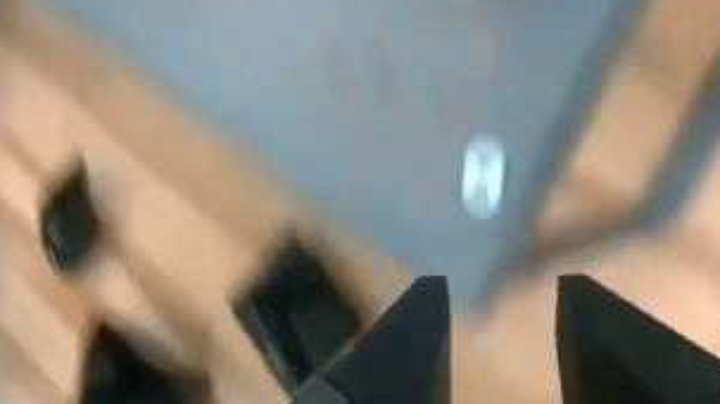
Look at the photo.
Calculate the distance from point [716, 29] to point [326, 291]. I need it in centimetres.

Approximately 21.0 centimetres.

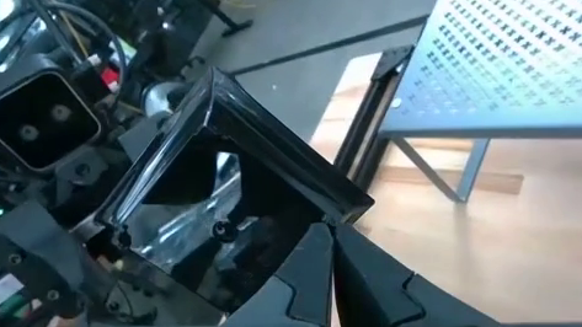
Calculate the distance from point [163, 17] to point [16, 212]. I need it in centimetres.

Approximately 429.3 centimetres.

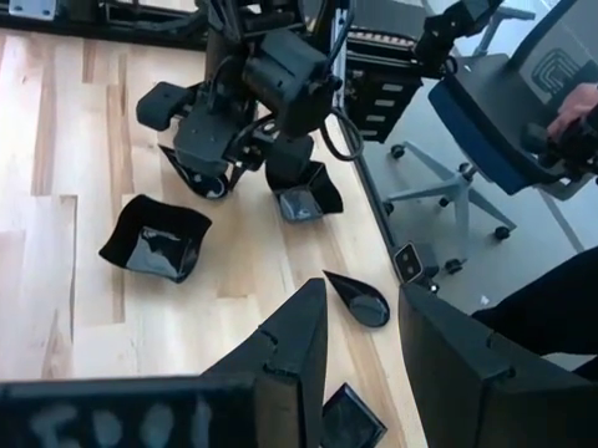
Calculate the distance from point [345, 106] to point [506, 213]. I need it in centimetres.

Approximately 150.6 centimetres.

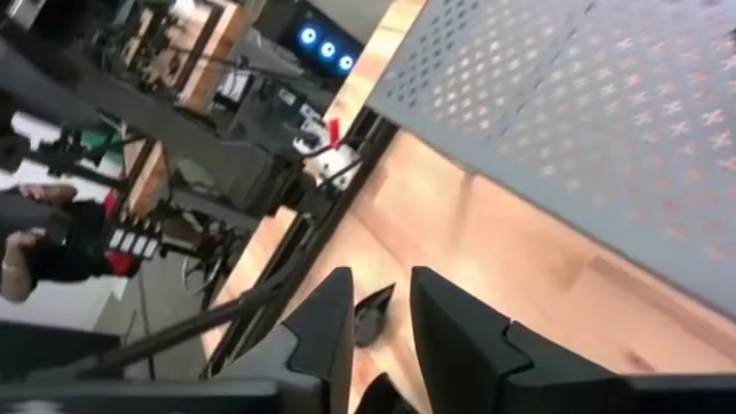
Calculate the distance from point [207, 7] to point [649, 119]. I need it in centimetres.

Approximately 167.4 centimetres.

